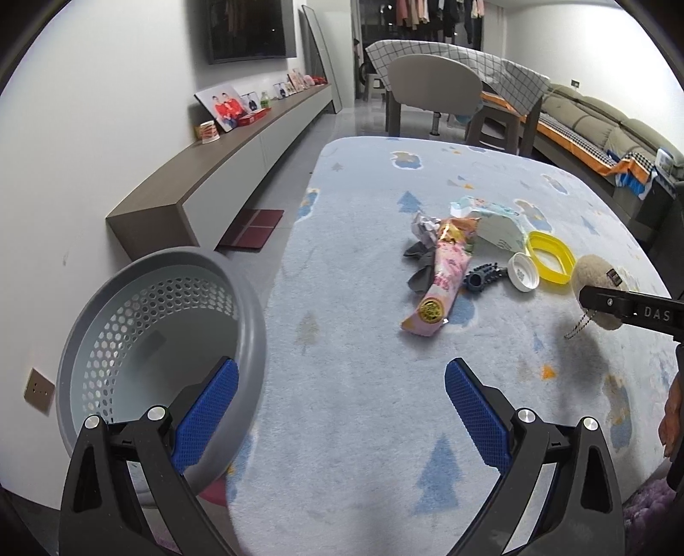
Seen from the camera, point (190, 356) lies at a depth of 34.4 cm.
The grey perforated plastic basket at pixel (252, 317) has a depth from the camera of 18.7 cm.
In this photo, of point (294, 200) and point (202, 261), the more distant one is point (294, 200).
